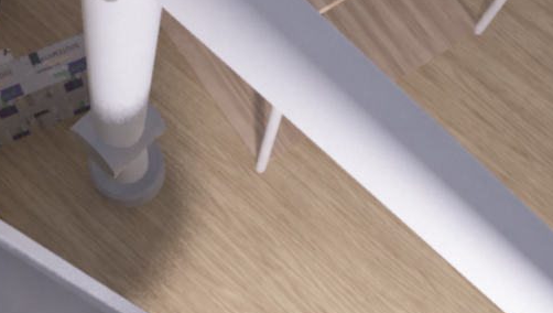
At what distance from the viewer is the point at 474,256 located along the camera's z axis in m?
0.365

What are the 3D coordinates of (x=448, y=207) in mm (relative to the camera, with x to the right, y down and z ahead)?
(77, 23, 355)

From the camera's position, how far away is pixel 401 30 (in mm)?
886

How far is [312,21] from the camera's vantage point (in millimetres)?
339

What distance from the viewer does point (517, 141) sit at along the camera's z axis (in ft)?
2.832

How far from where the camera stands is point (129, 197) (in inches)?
29.97

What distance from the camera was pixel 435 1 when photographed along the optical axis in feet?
2.960

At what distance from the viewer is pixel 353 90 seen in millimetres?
340

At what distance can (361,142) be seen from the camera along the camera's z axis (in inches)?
13.65

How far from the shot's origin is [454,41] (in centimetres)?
88.8
